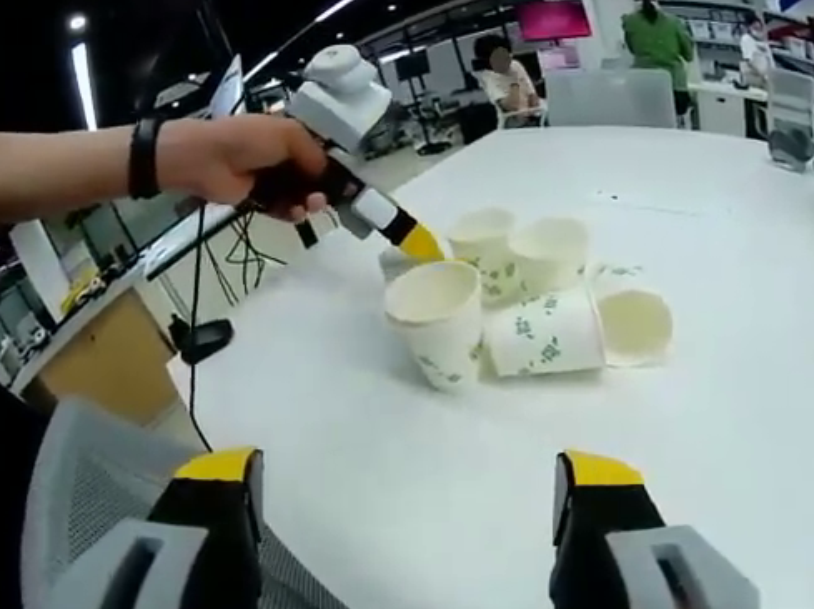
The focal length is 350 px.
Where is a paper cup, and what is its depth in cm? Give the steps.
Location: (435, 300)
Endpoints: (431, 263), (436, 387)
Apparent size = √((436 - 431)² + (387 - 263)²) = 124 px
Actual size ≈ 10.1 cm
Distance from the camera = focal length · actual size / apparent size = 350 · 10.1 / 124 = 28.5 cm
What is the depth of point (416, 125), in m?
4.972
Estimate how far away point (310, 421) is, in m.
0.300
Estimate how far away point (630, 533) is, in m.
0.051
